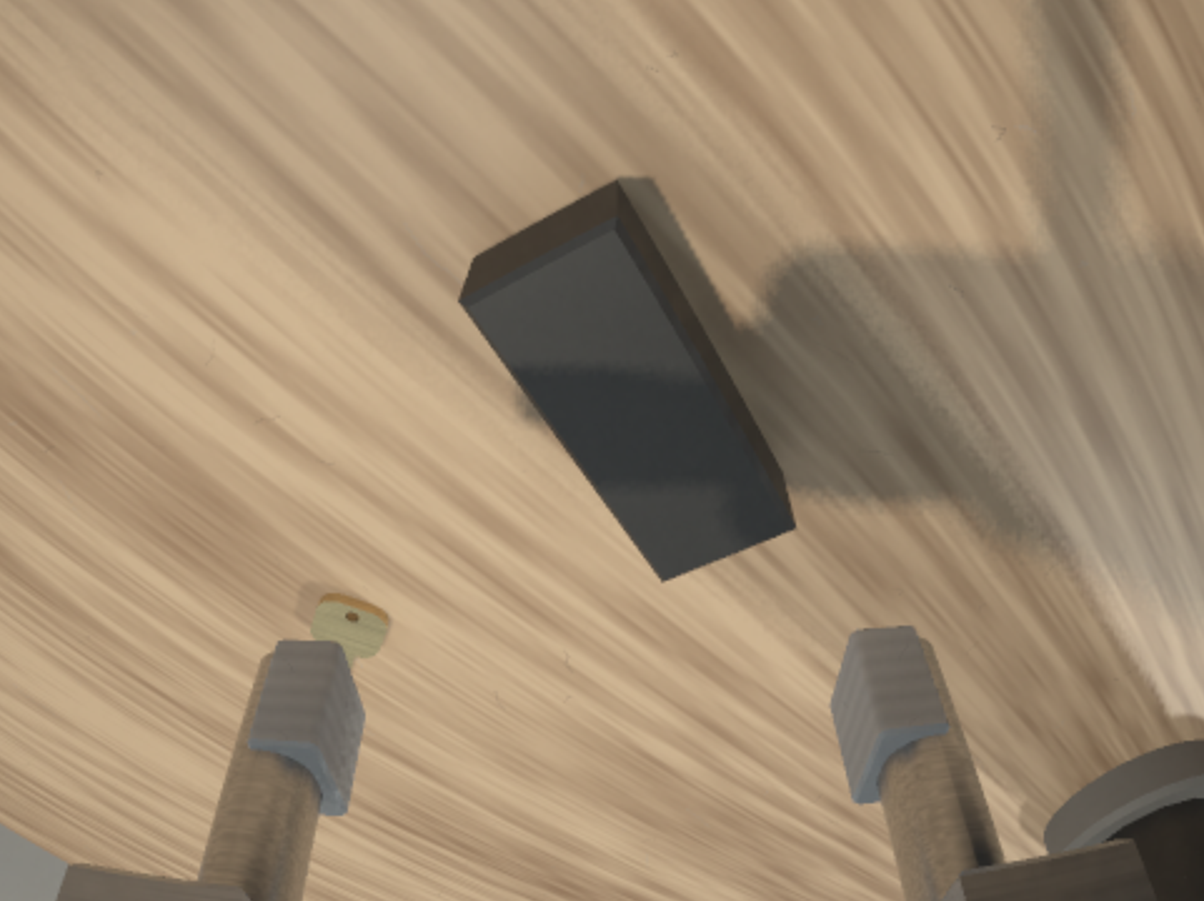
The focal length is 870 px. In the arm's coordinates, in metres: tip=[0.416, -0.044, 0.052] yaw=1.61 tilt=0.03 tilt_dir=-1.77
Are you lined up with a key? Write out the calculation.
Key: pixel (349, 624)
Where the gripper would land: (602, 403)
Offset right in the image ~ -0.070 m
Offset up in the image ~ -0.083 m
Image right, in the arm's axes = (cos(yaw), sin(yaw)) = (cos(1.61), sin(1.61)) = (-0.039, 0.999)
Image up, in the arm's axes = (-sin(yaw), cos(yaw)) = (-0.999, -0.039)
Move = offset right * image right + offset up * image up = -0.070 * (-0.039, 0.999) + (-0.083) * (-0.999, -0.039) = (0.086, -0.067) m
Target = tip + move = (0.416, -0.044) + (0.086, -0.067) = (0.502, -0.111) m
Distance to move = sqrt(0.086**2 + (-0.067)**2) = 0.109 m
Lined up (within 0.02 m)? 0.109 >= 0.02, so no
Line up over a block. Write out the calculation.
Block: pixel (629, 384)
Where the gripper would land: (602, 403)
Offset right in the image ~ 0.004 m
Offset up in the image ~ 0.004 m
Image right, in the arm's axes = (cos(yaw), sin(yaw)) = (cos(1.61), sin(1.61)) = (-0.039, 0.999)
Image up, in the arm's axes = (-sin(yaw), cos(yaw)) = (-0.999, -0.039)
Move = offset right * image right + offset up * image up = 0.004 * (-0.039, 0.999) + 0.004 * (-0.999, -0.039) = (-0.004, 0.004) m
Target = tip + move = (0.416, -0.044) + (-0.004, 0.004) = (0.412, -0.040) m
Distance to move = sqrt((-0.004)**2 + 0.004**2) = 0.006 m
Lined up before moving (within 0.02 m)? 0.006 < 0.02, so yes
